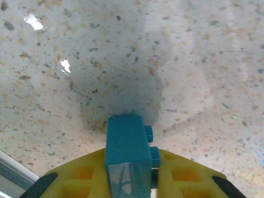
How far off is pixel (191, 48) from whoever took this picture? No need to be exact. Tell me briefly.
Estimated at 80 mm.

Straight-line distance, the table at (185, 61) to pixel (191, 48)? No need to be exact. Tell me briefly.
7 mm

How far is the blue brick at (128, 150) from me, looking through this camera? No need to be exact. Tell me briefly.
Estimated at 73 mm.

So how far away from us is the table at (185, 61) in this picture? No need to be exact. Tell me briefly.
That's 84 mm.

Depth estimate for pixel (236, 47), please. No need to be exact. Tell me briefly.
It's roughly 83 mm from the lens.

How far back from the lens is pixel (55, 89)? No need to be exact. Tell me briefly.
Somewhere near 83 mm.

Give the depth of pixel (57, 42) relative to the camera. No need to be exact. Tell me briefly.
Its depth is about 73 mm.

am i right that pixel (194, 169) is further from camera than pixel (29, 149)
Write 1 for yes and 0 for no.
0

